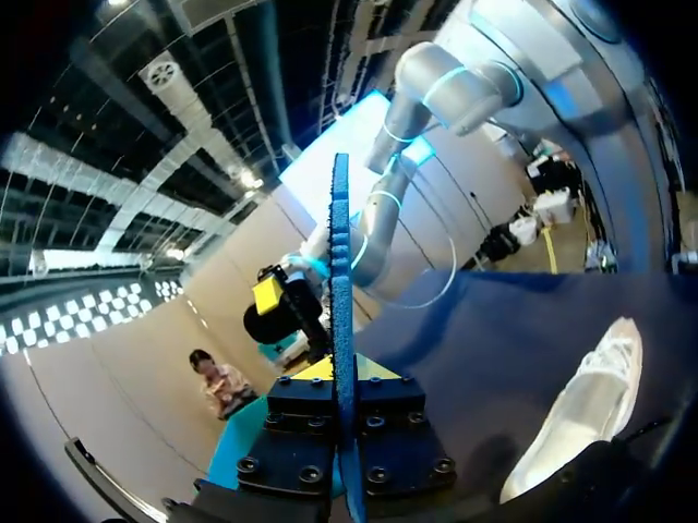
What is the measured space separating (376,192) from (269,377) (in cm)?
256.3

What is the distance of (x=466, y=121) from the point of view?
0.952ft

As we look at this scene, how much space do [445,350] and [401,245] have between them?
5.734ft

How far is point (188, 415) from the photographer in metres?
1.419

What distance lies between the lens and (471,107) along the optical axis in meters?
0.269

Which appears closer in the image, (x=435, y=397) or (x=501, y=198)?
(x=435, y=397)

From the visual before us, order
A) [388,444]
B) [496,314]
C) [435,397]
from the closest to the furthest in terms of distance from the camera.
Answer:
[388,444] < [435,397] < [496,314]

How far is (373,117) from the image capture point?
1402mm

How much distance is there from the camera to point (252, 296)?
7.473 feet

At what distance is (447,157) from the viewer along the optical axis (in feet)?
6.965

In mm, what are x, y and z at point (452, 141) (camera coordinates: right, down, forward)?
(1170, -1402, 2097)

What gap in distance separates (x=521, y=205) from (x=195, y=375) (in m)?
4.230

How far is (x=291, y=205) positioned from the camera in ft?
6.911

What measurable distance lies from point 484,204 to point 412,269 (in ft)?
3.814

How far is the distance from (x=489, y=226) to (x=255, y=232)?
8.261ft

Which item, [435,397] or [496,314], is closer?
[435,397]

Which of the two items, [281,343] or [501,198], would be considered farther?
[501,198]

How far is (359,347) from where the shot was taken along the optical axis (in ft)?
2.736

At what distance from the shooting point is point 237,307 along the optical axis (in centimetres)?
229.1

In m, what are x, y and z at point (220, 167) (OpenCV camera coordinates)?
(-3.004, -2.381, 4.542)

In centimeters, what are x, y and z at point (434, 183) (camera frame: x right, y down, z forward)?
(90.8, -86.3, 215.7)

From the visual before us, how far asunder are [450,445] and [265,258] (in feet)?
7.295

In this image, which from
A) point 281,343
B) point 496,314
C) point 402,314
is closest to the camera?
point 496,314
